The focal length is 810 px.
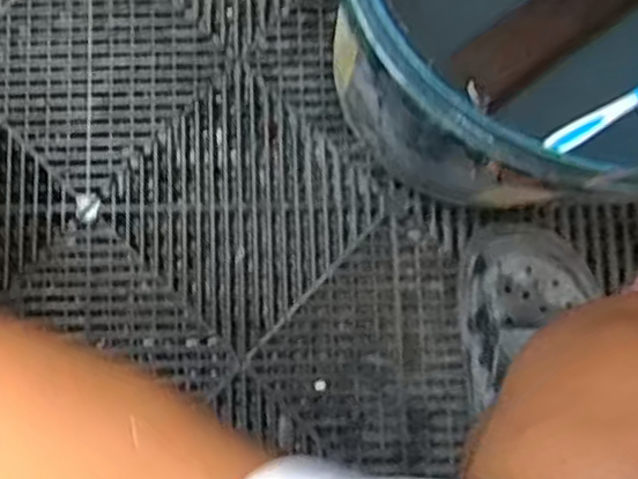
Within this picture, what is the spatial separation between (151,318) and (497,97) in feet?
1.254

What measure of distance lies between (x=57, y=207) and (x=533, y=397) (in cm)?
55.4

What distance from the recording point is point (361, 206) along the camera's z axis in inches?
30.17

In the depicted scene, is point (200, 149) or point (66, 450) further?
point (200, 149)

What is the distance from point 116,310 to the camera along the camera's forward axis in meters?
0.737

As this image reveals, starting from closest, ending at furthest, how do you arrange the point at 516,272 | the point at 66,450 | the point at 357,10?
the point at 66,450 → the point at 357,10 → the point at 516,272

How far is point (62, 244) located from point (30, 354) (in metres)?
0.480

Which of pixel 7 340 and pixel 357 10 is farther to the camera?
pixel 357 10

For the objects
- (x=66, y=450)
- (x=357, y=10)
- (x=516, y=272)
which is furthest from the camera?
(x=516, y=272)

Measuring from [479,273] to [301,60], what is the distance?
10.18 inches

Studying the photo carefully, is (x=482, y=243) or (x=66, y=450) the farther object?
(x=482, y=243)

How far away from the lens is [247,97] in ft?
2.518

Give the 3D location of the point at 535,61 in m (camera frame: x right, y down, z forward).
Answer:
(0.137, -0.114, 0.529)

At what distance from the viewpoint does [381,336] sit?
0.762 metres

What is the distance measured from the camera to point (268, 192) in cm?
76.0

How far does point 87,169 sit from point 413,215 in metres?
0.308

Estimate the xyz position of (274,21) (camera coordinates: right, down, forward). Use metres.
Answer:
(-0.043, -0.212, 0.779)

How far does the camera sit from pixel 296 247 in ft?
2.489

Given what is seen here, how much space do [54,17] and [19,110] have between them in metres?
0.099

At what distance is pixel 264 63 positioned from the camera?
772mm

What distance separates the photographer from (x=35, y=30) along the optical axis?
0.758 metres

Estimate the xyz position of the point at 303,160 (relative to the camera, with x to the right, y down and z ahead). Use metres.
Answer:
(-0.015, -0.075, 0.767)

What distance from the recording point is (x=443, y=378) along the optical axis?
762 mm
